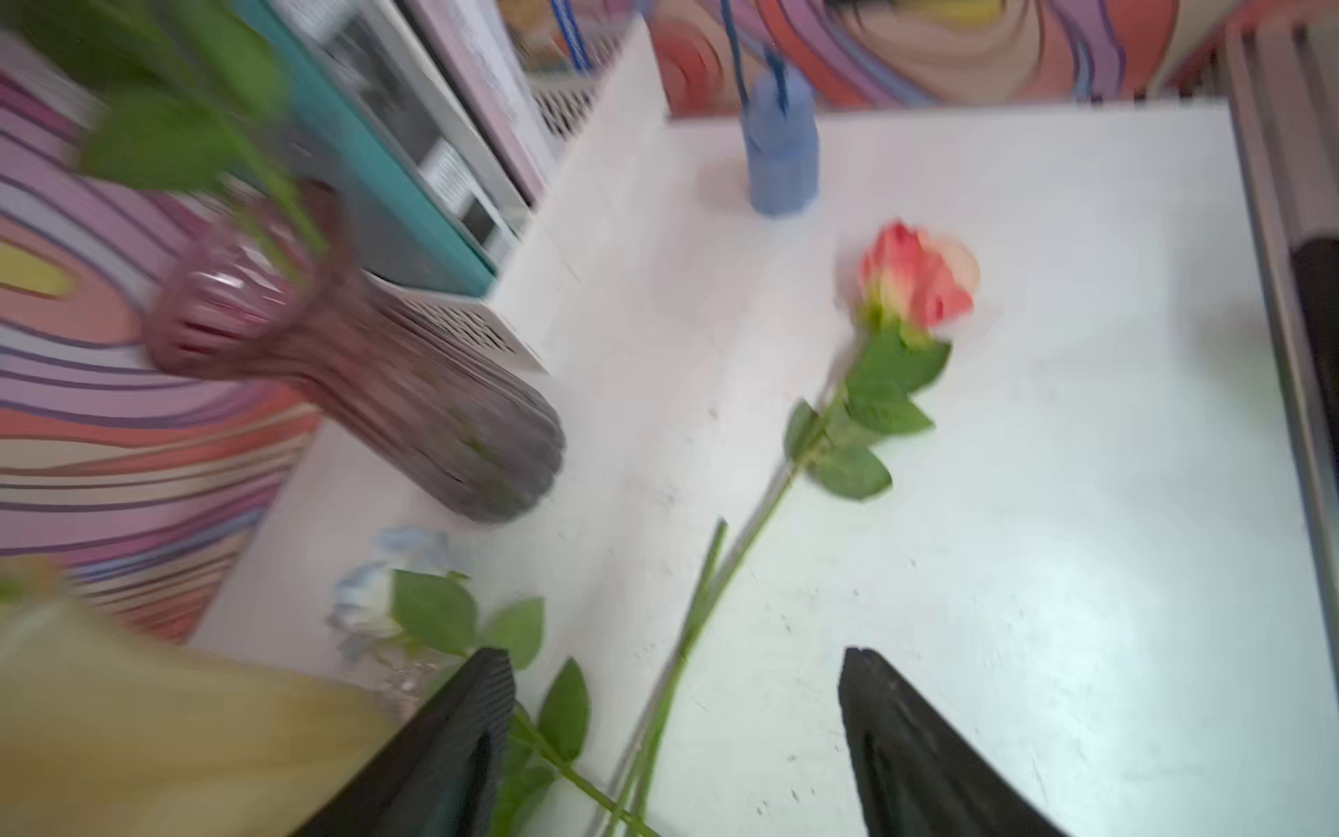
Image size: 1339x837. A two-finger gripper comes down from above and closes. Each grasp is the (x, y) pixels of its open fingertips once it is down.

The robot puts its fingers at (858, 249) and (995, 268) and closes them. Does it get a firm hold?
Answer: No

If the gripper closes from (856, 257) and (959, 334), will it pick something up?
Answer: Yes

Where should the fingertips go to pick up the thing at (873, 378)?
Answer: [[848, 310], [990, 292]]

